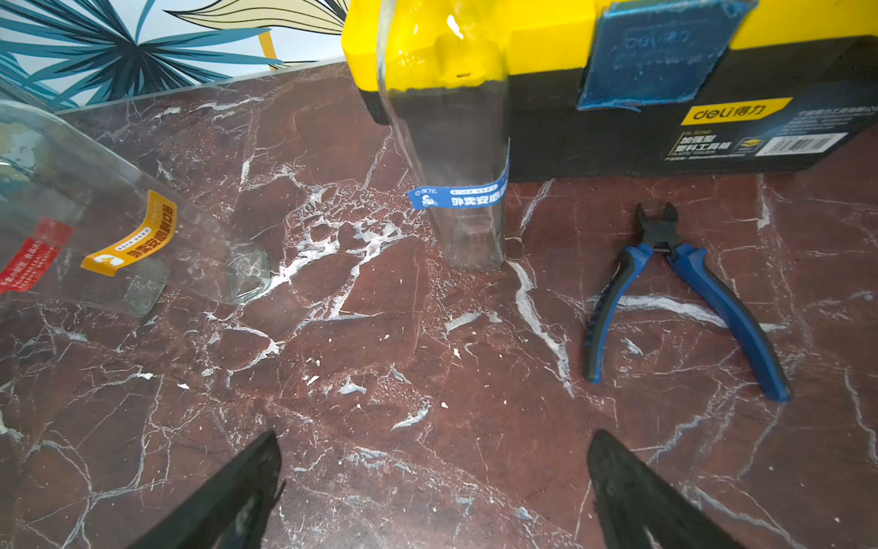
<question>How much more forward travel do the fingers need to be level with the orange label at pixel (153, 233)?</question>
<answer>5.6 in</answer>
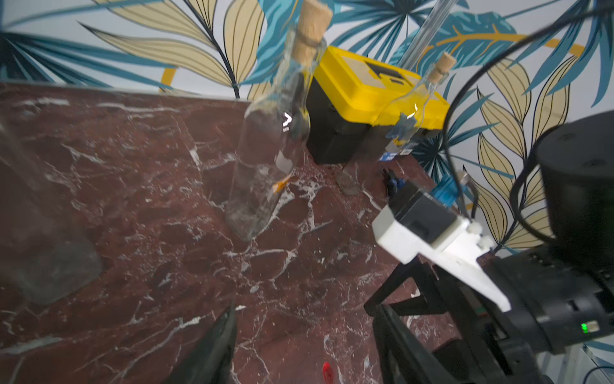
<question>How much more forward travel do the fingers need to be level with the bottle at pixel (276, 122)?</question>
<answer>5.3 in</answer>
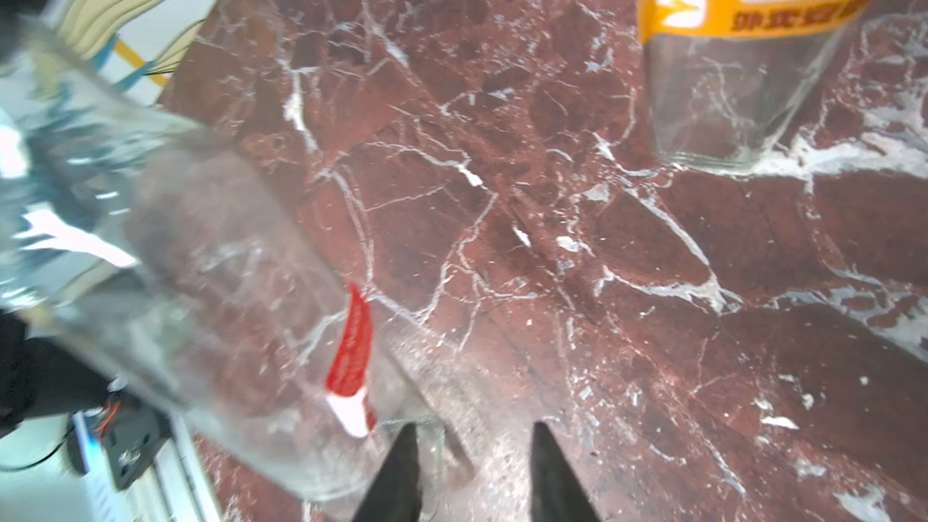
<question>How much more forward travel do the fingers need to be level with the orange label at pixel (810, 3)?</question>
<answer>1.6 in</answer>
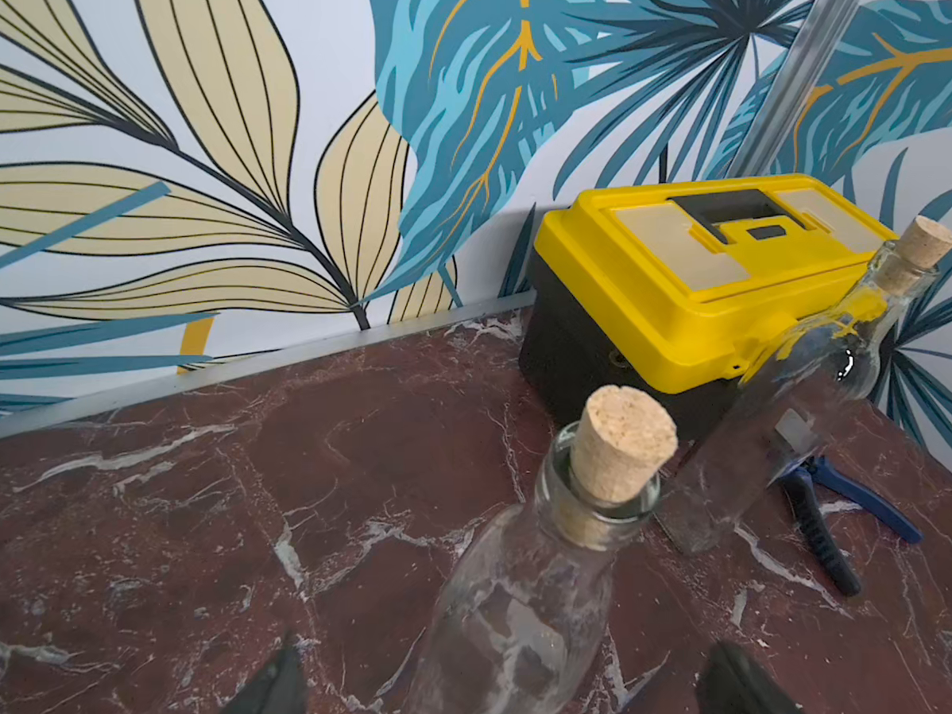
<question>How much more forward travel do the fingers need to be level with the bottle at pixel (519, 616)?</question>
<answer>2.1 in</answer>
